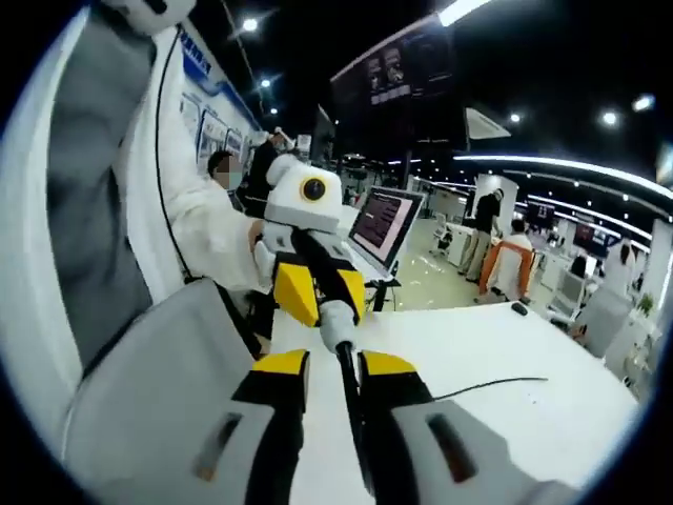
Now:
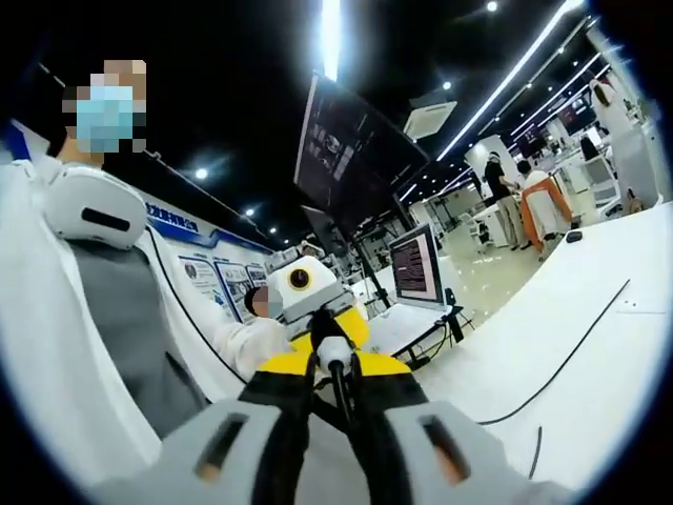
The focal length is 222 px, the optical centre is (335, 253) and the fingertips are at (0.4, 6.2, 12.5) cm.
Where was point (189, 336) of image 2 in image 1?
[146, 164]
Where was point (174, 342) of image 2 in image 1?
[126, 160]
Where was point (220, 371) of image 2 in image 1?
[156, 219]
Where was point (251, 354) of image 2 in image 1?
[196, 223]
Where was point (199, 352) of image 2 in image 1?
[145, 187]
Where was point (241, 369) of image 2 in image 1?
[177, 230]
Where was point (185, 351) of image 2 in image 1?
[133, 177]
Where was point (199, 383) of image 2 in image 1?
[128, 218]
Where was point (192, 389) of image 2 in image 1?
[117, 222]
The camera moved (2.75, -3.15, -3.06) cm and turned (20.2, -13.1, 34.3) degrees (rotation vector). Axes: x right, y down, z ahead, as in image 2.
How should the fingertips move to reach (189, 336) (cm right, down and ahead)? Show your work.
Same point in image 1: (146, 164)
Lens distortion: too large to triangulate
Estimated depth: about 25.6 cm
Right of the camera: about -21.3 cm
Down from the camera: about 12.1 cm
Offset = (right, down, depth) - fingertips = (-21.3, 12.1, 25.6) - (0.4, 6.2, 12.5) = (-21.7, 5.9, 13.1) cm
Between the fingers? no
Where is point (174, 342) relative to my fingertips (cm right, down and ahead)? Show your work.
Same point in image 1: (126, 160)
Lens distortion: too large to triangulate
Estimated depth: about 22.3 cm
Right of the camera: about -21.9 cm
Down from the camera: about 12.1 cm
Offset = (right, down, depth) - fingertips = (-21.9, 12.1, 22.3) - (0.4, 6.2, 12.5) = (-22.3, 5.9, 9.8) cm
Between the fingers? no
